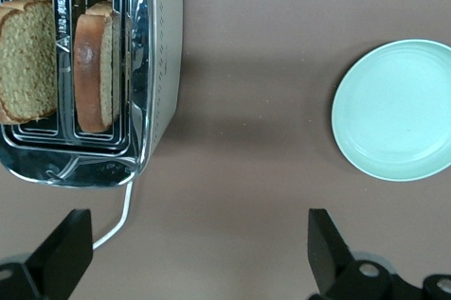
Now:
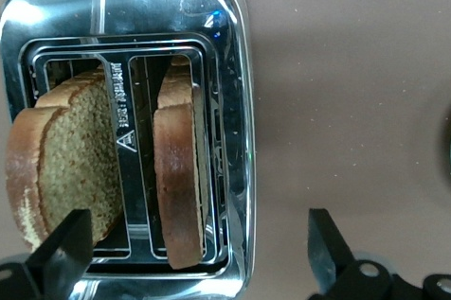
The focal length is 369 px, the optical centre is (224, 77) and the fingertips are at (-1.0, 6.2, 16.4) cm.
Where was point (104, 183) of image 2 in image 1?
[45, 78]
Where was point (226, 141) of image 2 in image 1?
[134, 52]
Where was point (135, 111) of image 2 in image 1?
[72, 23]
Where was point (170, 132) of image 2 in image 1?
[87, 27]
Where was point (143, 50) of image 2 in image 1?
out of view
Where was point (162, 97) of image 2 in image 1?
[89, 10]
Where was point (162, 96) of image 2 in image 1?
[89, 10]
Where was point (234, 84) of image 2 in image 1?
[141, 10]
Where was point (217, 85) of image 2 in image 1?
[130, 10]
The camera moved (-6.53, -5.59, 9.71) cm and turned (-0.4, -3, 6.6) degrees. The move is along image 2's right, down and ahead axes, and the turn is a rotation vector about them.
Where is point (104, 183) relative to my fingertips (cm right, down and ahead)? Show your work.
In image 1: (45, 78)
Lens distortion: small
Without the rotation = (45, 78) rotated by (0.4, 3, -6.6) degrees = (69, 94)
Disparity in y = 94 − 183 = -89 px
Pixels from centre = 94 − 77 = 17 px
Depth = (focal length × move down − pixels from centre × move ahead) ÷ disparity = (369 × (-5.59) − 17 × 9.71) ÷ (-89) = (-2062.71 − 165.07) ÷ (-89) = -2227.78 ÷ (-89) = 25.0 cm
Right of the camera = (x − centre x) × depth ÷ focal length = (104 − 224) × 25.0 ÷ 369 = -8.1 cm
Down from the camera = (y − centre y) × depth ÷ focal length = (183 − 77) × 25.0 ÷ 369 = 7.2 cm
Offset = (right, down, depth) − fingertips = (-8.1, 7.2, 25.0) − (-1.0, 6.2, 16.4) = (-7.1, 1.0, 8.6) cm
Between the fingers? no
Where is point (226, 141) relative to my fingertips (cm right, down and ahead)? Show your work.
In image 1: (134, 52)
Lens distortion: small
Without the rotation = (134, 52) rotated by (0.4, 3, -6.6) degrees = (152, 59)
Disparity in y = 59 − 141 = -82 px
Pixels from centre = 59 − 77 = -18 px
Depth = (focal length × move down − pixels from centre × move ahead) ÷ disparity = (369 × (-5.59) − (-18) × 9.71) ÷ (-82) = (-2062.71 − (-174.78)) ÷ (-82) = -1887.93 ÷ (-82) = 23.0 cm
Right of the camera = (x − centre x) × depth ÷ focal length = (226 − 224) × 23.0 ÷ 369 = 0.1 cm
Down from the camera = (y − centre y) × depth ÷ focal length = (141 − 77) × 23.0 ÷ 369 = 4.0 cm
Offset = (right, down, depth) − fingertips = (0.1, 4.0, 23.0) − (-1.0, 6.2, 16.4) = (1.1, -2.2, 6.6) cm
Between the fingers? no
